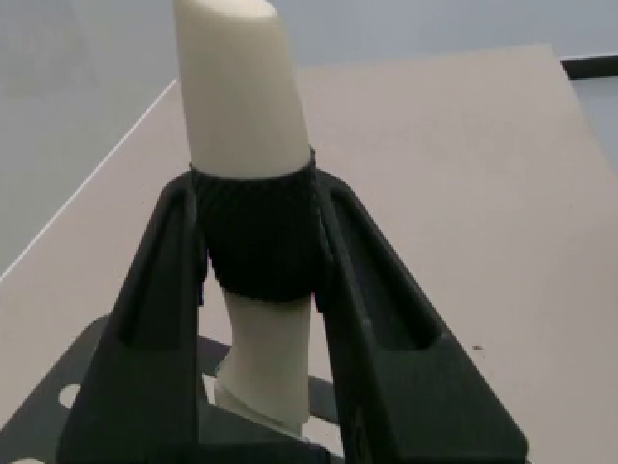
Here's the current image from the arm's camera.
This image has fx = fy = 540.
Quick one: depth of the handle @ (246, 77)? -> 3.4 inches
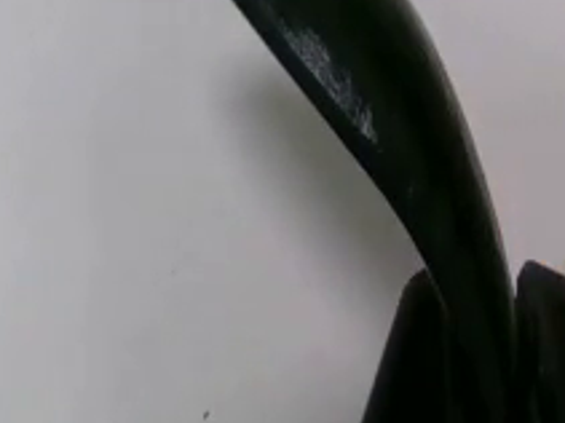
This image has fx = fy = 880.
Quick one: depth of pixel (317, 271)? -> 6.3 inches
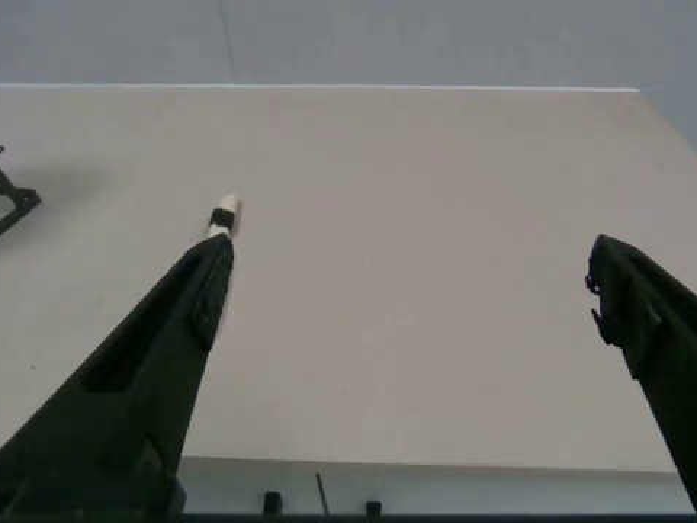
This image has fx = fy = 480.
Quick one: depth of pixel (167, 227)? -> 19.6 inches
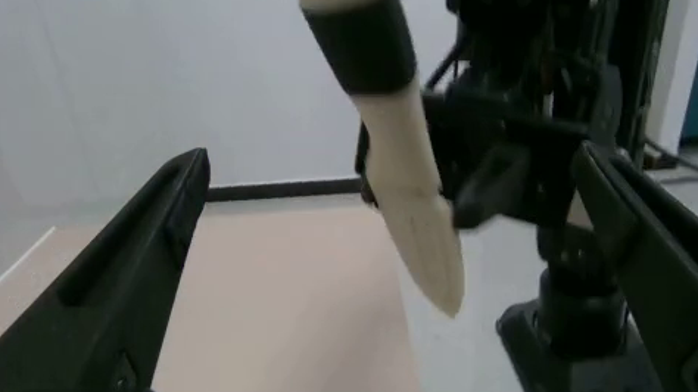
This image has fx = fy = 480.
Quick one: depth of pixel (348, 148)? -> 82.3 inches
